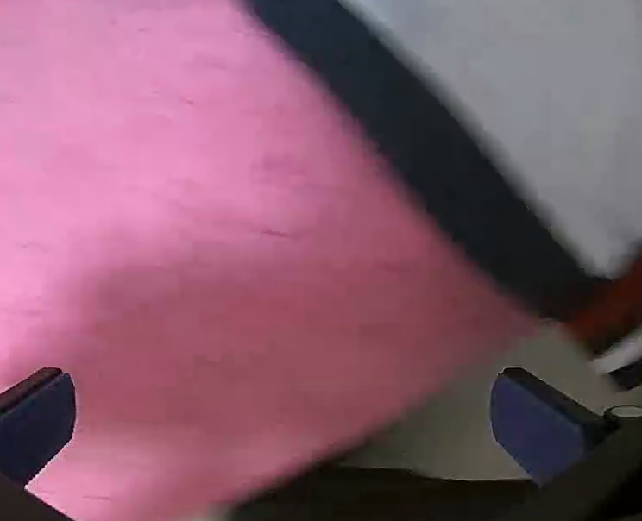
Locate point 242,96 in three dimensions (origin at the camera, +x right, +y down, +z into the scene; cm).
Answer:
(-3.8, -8.0, 30.7)

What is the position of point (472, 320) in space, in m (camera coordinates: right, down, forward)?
(0.050, 0.020, 0.209)

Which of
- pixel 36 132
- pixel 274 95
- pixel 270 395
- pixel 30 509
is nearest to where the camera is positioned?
pixel 30 509

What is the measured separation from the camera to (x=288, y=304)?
0.751 feet

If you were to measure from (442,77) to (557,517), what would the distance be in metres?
0.220

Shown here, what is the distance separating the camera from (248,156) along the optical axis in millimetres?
279

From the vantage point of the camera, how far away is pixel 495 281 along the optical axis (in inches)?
8.49

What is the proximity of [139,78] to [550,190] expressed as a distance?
234mm

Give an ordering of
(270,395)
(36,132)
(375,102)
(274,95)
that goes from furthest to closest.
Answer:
(36,132) → (274,95) → (375,102) → (270,395)

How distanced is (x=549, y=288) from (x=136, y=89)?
243mm

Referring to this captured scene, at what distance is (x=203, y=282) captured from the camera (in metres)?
0.244

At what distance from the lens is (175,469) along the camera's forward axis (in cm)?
20.1

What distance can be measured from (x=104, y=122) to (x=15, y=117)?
0.266 ft

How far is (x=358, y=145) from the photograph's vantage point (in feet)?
0.876

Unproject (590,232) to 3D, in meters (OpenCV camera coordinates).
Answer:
(0.097, -0.009, 0.218)

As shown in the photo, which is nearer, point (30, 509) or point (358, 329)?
point (30, 509)

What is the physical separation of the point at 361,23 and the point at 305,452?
20.5 centimetres

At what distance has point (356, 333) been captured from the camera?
0.216m

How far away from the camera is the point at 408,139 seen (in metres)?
0.247

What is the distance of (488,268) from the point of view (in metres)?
0.219

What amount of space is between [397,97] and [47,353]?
0.577 ft

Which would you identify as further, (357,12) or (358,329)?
(357,12)

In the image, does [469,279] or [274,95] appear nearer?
[469,279]
